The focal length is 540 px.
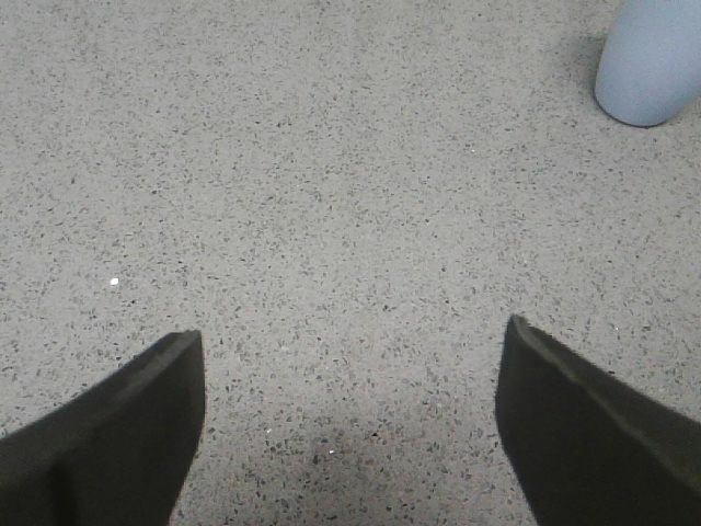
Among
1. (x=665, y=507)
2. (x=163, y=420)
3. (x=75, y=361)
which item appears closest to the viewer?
(x=665, y=507)

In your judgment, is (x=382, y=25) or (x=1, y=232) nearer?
(x=1, y=232)

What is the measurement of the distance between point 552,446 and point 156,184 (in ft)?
0.911

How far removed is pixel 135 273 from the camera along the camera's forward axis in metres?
0.288

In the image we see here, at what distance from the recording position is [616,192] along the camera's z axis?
33.3 cm

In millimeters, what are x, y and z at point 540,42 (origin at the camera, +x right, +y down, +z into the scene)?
(139, -146, 401)

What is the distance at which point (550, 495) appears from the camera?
0.311 ft

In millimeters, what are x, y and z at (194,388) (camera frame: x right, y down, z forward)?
(-32, 30, 111)

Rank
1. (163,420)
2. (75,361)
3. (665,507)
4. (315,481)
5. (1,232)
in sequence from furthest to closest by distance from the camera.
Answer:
1. (1,232)
2. (75,361)
3. (315,481)
4. (163,420)
5. (665,507)

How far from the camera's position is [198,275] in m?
0.290

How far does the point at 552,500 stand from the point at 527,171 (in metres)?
0.270

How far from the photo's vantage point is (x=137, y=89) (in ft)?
1.170

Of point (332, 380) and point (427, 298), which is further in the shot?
point (427, 298)

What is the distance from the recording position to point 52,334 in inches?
10.59

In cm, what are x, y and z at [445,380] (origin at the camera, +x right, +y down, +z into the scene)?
(4.6, 6.9, 26.7)

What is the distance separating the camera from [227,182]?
32.2cm

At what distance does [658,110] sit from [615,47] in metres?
0.049

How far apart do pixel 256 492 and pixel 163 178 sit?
183 millimetres

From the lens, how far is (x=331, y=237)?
30.6cm

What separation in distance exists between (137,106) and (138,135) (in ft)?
0.080

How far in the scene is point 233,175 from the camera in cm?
32.4

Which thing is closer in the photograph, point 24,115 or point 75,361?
point 75,361

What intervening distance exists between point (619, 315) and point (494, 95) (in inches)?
6.54
